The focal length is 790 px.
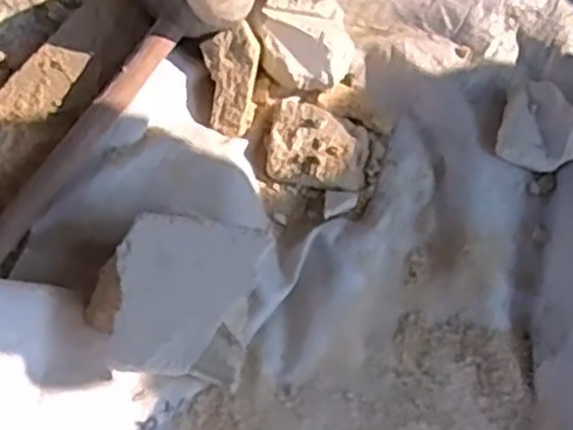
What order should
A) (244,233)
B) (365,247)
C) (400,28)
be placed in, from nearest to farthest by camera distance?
(244,233)
(365,247)
(400,28)

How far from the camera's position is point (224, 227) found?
1.654ft

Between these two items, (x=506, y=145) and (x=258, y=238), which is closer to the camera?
(x=258, y=238)

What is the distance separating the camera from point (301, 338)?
546 millimetres

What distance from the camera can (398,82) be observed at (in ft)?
2.043

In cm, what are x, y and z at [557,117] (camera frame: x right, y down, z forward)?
(20.2, -7.2, 58.8)

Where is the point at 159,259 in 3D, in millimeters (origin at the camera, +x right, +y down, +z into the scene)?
(-79, 28, 489)

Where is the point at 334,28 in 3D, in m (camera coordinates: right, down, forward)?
(0.036, -0.141, 0.597)

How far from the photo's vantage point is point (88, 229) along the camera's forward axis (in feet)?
1.805

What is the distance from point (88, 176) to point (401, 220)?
0.750ft

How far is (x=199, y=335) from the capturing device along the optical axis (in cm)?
48.4

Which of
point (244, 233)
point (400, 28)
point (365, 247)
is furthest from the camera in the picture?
point (400, 28)

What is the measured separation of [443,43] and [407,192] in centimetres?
13.6

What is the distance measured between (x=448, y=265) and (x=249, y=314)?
6.06 inches

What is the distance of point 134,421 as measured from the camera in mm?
498

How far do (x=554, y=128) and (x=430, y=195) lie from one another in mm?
104

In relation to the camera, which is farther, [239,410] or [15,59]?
[15,59]

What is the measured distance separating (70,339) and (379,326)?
214mm

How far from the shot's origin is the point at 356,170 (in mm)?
578

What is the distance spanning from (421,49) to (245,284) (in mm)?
256

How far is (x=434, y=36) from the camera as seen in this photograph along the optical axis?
63.9cm

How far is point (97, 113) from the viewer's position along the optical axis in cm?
55.0

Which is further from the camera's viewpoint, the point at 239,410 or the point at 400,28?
the point at 400,28
